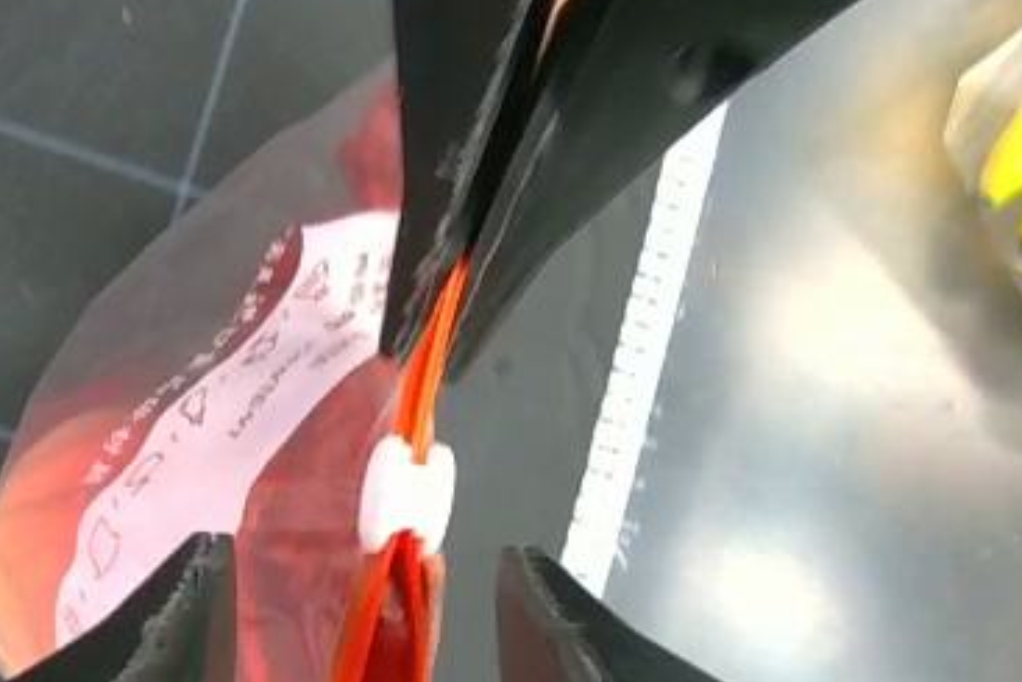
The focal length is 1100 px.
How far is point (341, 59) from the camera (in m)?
0.437
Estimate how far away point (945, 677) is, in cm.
51.6
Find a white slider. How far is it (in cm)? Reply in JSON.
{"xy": [405, 496], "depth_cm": 14.0}
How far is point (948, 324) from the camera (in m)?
0.518
